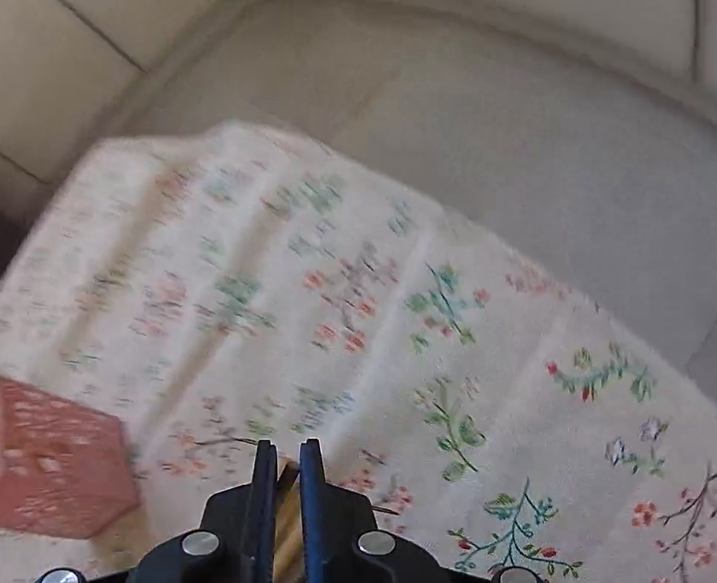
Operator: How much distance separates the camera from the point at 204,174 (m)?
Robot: That's 0.349 m.
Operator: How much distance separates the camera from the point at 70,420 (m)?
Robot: That's 0.223 m.
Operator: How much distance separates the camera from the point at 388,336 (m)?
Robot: That's 0.218 m.
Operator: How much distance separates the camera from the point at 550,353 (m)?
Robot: That's 0.183 m.
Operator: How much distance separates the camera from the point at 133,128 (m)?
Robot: That's 1.079 m.
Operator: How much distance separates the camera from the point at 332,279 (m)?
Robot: That's 0.246 m.
